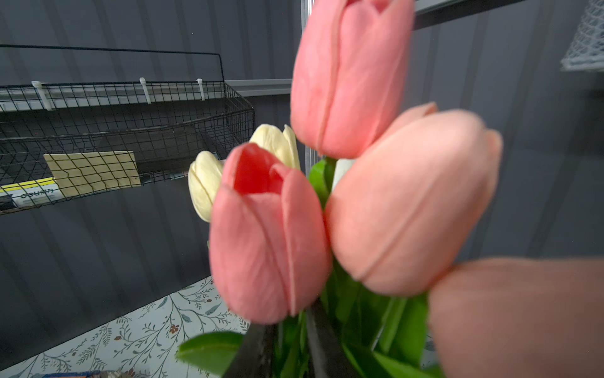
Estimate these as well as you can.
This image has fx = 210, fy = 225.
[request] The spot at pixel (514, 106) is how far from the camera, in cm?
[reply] 25.9 centimeters
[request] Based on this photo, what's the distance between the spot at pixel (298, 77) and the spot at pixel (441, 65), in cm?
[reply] 35.7 centimeters
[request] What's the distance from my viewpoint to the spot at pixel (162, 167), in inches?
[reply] 11.4 inches
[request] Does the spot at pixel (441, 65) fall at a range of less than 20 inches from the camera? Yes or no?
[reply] yes
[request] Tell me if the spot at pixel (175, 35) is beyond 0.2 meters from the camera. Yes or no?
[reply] yes
